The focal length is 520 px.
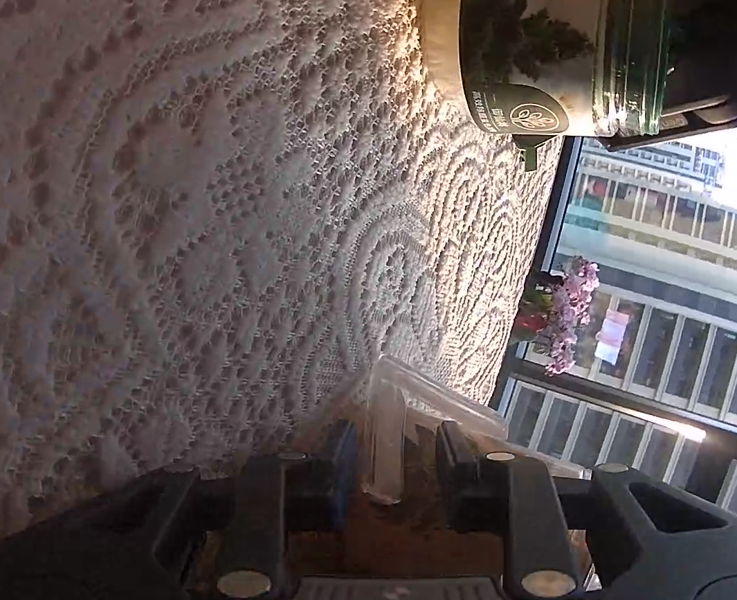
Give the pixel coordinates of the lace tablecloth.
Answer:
(114,155)

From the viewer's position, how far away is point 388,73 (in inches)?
6.27

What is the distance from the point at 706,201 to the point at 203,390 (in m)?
2.49

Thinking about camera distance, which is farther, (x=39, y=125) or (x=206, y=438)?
(x=206, y=438)

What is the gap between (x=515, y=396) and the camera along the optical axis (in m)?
2.19

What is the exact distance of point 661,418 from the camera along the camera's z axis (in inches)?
71.20

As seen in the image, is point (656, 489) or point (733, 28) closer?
point (656, 489)

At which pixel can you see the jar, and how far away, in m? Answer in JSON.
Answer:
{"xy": [543, 37], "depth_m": 0.138}

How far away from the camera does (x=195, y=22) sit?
91 mm

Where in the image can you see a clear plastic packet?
(446, 401)

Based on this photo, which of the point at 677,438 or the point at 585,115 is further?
the point at 677,438

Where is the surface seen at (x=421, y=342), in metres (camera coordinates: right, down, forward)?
(0.026, 0.021, 0.252)

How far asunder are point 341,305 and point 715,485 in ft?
7.09

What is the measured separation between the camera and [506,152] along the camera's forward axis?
0.29 meters

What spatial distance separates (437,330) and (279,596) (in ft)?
0.72

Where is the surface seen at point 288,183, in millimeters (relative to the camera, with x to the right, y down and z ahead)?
(-22, -31, 135)

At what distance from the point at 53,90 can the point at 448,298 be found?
223mm

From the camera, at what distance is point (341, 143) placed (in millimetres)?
150

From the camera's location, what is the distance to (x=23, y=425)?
0.272 feet

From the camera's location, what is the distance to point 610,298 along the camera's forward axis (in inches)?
86.98
